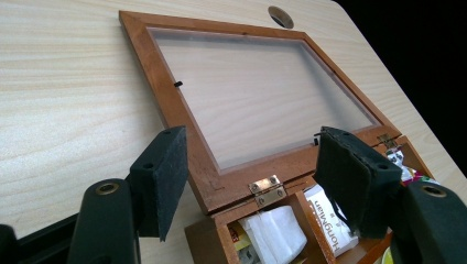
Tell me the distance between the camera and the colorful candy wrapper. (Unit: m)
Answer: Roughly 0.245 m.
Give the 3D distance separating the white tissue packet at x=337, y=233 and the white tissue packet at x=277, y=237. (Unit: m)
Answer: Roughly 0.065 m.
